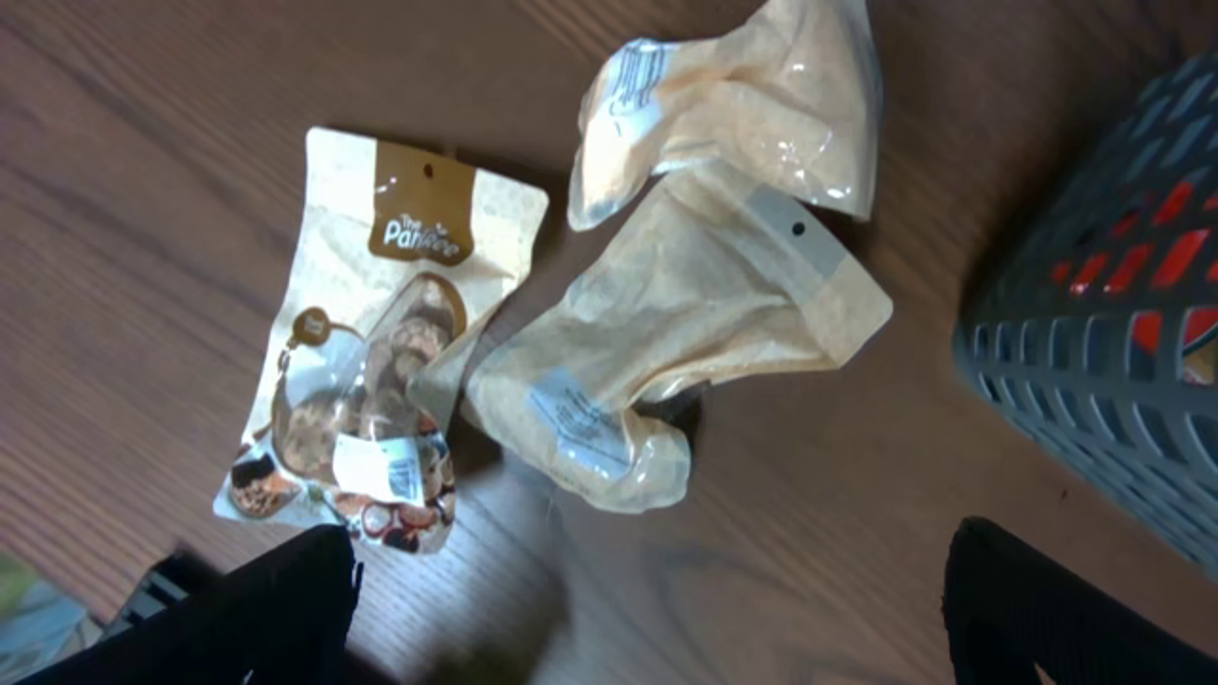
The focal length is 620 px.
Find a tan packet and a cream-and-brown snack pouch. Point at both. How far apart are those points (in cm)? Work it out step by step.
Tan packet: pixel (726, 293), depth ≈ 33.5 cm
Cream-and-brown snack pouch: pixel (754, 97), depth ≈ 32.0 cm
Difference in the image plane ≈ 10.2 cm
Depth difference = 33.5 - 32.0 = 1.5 cm
Straight-line distance = √(difference in the image plane² + depth difference²) = √(10.2² + 1.5²) = 10.3 cm
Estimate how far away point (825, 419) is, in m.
0.377
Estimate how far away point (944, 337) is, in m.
0.377
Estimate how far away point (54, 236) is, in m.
0.367
